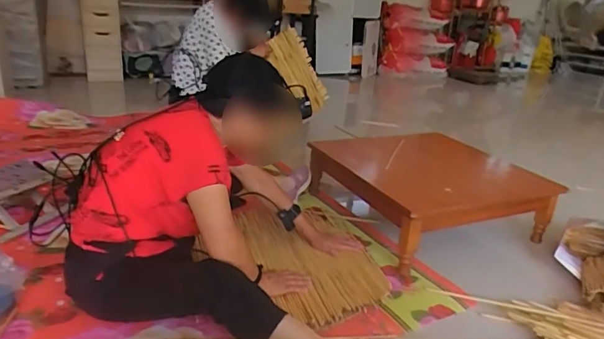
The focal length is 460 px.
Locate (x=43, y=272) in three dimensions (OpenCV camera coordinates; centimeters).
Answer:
(-75.7, 30.3, 134.6)

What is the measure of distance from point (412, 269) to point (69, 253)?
985 mm

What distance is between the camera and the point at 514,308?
1.310m

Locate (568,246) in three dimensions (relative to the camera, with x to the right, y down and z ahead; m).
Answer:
(0.983, 0.283, 1.698)

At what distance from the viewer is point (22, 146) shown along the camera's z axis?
218.3 centimetres

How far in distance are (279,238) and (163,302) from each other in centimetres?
53.8

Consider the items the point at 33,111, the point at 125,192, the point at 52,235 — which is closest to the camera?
the point at 125,192

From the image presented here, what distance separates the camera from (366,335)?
1190 mm

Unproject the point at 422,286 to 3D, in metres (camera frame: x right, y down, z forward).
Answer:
(0.367, 0.358, 1.405)

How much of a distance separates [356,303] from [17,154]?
5.913 ft

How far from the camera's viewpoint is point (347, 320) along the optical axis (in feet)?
4.026

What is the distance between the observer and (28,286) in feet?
4.226

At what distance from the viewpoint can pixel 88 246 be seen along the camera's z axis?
43.21 inches

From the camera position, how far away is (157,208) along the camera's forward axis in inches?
43.74

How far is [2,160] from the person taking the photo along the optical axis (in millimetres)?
2084

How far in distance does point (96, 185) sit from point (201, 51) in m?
1.172

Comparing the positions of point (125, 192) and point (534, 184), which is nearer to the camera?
point (125, 192)

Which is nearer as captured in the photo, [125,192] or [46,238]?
[125,192]

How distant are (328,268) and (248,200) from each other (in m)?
0.501

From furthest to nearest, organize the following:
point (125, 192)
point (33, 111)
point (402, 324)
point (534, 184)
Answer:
1. point (33, 111)
2. point (534, 184)
3. point (402, 324)
4. point (125, 192)

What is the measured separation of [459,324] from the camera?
126.0 centimetres

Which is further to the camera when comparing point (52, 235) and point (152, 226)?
point (52, 235)

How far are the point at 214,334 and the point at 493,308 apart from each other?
782 mm
